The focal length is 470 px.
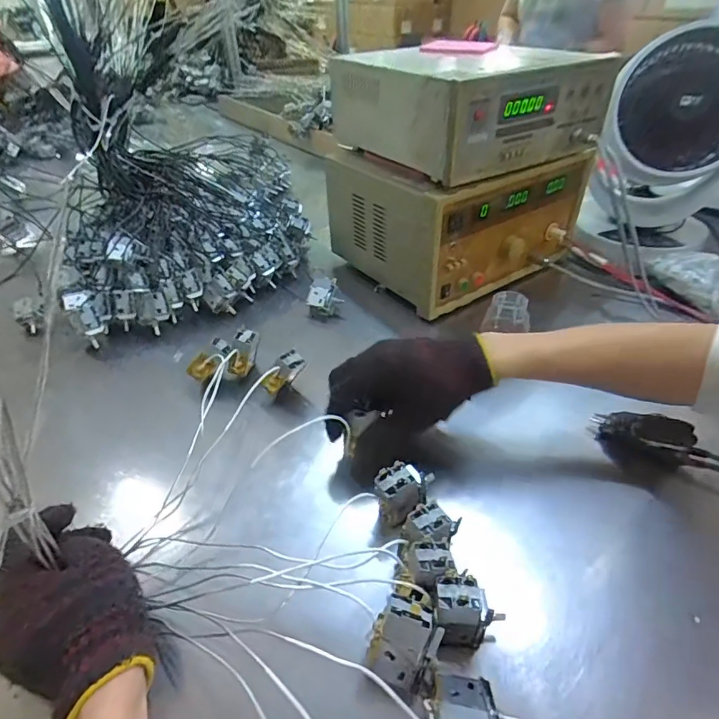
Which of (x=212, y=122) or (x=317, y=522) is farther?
(x=212, y=122)

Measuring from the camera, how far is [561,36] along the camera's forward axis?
1.769m

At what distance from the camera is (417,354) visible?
1.457 ft

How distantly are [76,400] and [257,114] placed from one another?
49.76 inches

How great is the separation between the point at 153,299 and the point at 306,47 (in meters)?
1.674

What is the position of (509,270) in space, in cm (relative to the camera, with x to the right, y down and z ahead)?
(22.9, -13.6, 71.2)

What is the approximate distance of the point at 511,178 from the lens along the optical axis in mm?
602

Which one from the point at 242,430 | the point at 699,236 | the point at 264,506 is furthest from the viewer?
the point at 699,236

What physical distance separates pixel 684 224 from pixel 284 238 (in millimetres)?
639

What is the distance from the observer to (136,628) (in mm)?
303

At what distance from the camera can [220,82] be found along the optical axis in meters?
1.773

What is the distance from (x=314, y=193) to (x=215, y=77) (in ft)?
3.026

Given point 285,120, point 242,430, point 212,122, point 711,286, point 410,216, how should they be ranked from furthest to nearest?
point 212,122 → point 285,120 → point 711,286 → point 410,216 → point 242,430

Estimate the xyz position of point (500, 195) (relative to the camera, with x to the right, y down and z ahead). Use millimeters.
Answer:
(184, -215, 610)

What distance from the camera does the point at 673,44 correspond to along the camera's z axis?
0.643 meters

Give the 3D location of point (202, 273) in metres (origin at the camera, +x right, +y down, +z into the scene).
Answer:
(-0.227, -0.124, 0.675)

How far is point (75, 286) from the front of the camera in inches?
28.20

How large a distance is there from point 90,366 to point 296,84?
124.0cm

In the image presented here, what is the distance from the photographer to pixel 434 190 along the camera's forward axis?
1.792 feet

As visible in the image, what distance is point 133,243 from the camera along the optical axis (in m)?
0.680

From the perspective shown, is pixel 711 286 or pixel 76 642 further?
pixel 711 286

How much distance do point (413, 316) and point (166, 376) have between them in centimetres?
35.3

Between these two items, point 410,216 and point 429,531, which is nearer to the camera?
point 429,531
